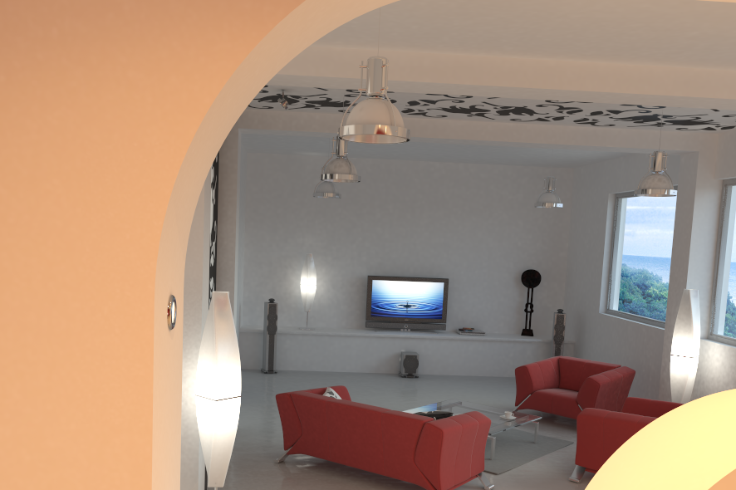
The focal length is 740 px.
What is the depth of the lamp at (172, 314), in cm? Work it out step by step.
Edges: (172, 294), (171, 330)
True size ≈ 10.4 cm
Size in pixels = √((172 − 171)² + (330 − 294)²) = 36 px
Depth = focal length × true size ÷ size in pixels = 740 × 10.4 ÷ 36 = 213.8 cm
